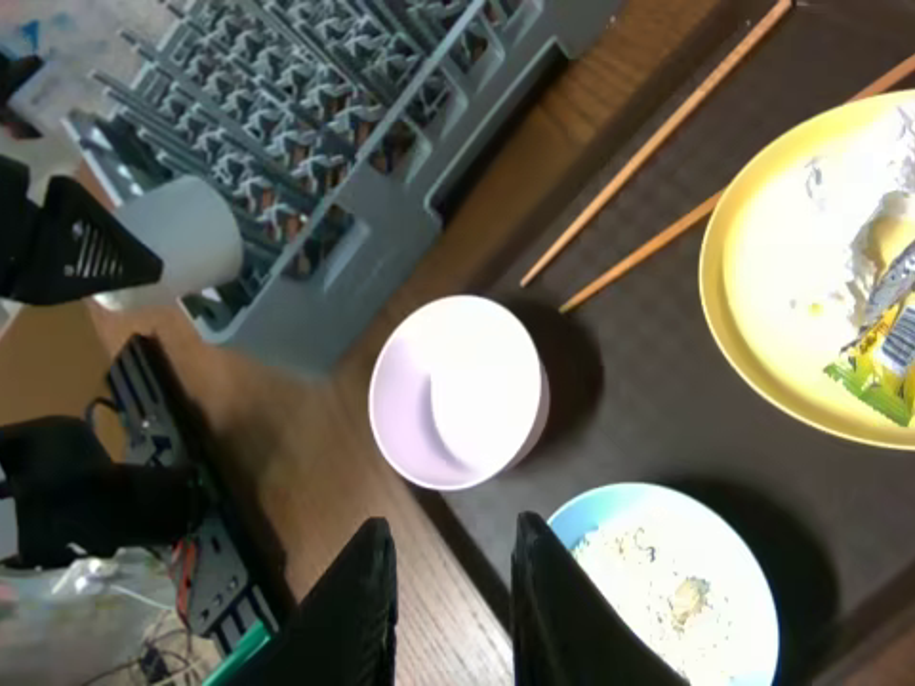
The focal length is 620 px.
<question>How far ahead along the tool axis is the chopstick located at (x=914, y=63) from the TCP in cm? Round it.</question>
<answer>Roughly 29 centimetres.</answer>
<question>Would the bowl located at (x=460, y=380) remain out ahead of the end effector after it moves 20 centimetres forward? (yes/no)</question>
<answer>Yes.</answer>
<question>Could you tell me how far to the left or right the bowl located at (x=460, y=380) is from the fingers in cm? Round it.</question>
<answer>1 centimetre right.</answer>
<question>In the picture from the camera on the wrist, what's the up/down difference between the chopstick located at (x=914, y=63) and the gripper's direction line in cm? Round it.</question>
<answer>7 centimetres up.</answer>
<question>Sideways, where's the chopstick located at (x=914, y=63) compared to the fingertips in cm? Round it.</question>
<answer>25 centimetres right.</answer>
